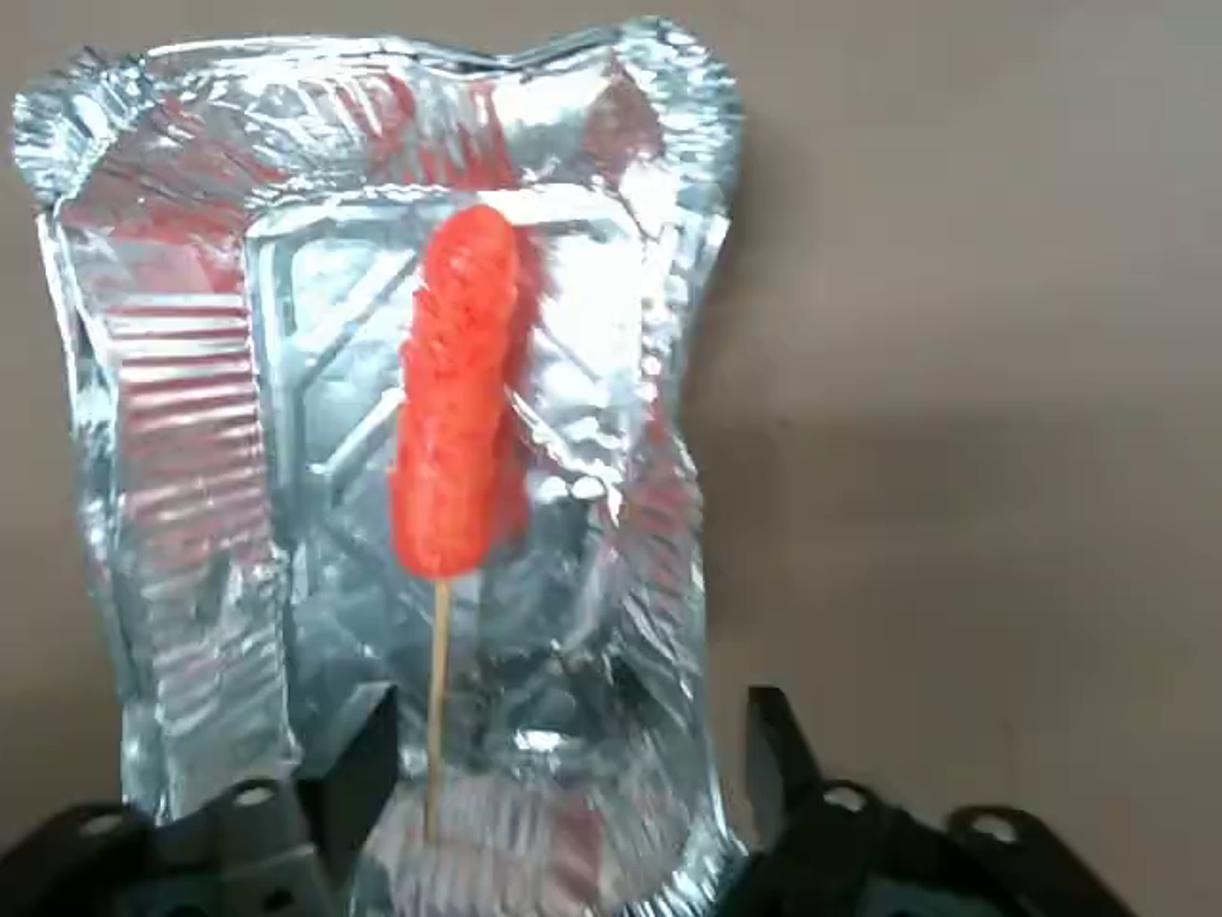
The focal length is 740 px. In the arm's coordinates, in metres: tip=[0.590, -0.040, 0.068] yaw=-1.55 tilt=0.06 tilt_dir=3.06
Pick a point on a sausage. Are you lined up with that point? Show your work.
Sausage: at (455, 390)
Spot straight below the gripper: (589, 611)
Error right in the image ≈ -0.033 m
Error up in the image ≈ 0.064 m
Image right, in the arm's axes = (cos(yaw), sin(yaw)) = (cos(-1.55), sin(-1.55)) = (0.021, -1.000)
Image up, in the arm's axes = (-sin(yaw), cos(yaw)) = (1.000, 0.021)
Move = error right × image right + error up × image up = -0.033 × (0.021, -1.000) + 0.064 × (1.000, 0.021) = (0.063, 0.034) m
New position = tip + move = (0.590, -0.040) + (0.063, 0.034) = (0.653, -0.006) m
Distance to move = √(0.063² + 0.034²) = 0.072 m
Lined up (within 0.02 m)? 0.072 ≥ 0.02, so no
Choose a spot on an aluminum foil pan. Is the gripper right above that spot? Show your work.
Aluminum foil pan: at (182, 440)
Spot straight below the gripper: (589, 611)
Error right in the image ≈ -0.104 m
Error up in the image ≈ 0.052 m
Image right, in the arm's axes = (cos(yaw), sin(yaw)) = (cos(-1.55), sin(-1.55)) = (0.021, -1.000)
Image up, in the arm's axes = (-sin(yaw), cos(yaw)) = (1.000, 0.021)
Move = error right × image right + error up × image up = -0.104 × (0.021, -1.000) + 0.052 × (1.000, 0.021) = (0.050, 0.105) m
New position = tip + move = (0.590, -0.040) + (0.050, 0.105) = (0.640, 0.065) m
Distance to move = √(0.050² + 0.105²) = 0.116 m
Lined up (within 0.02 m)? 0.116 ≥ 0.02, so no
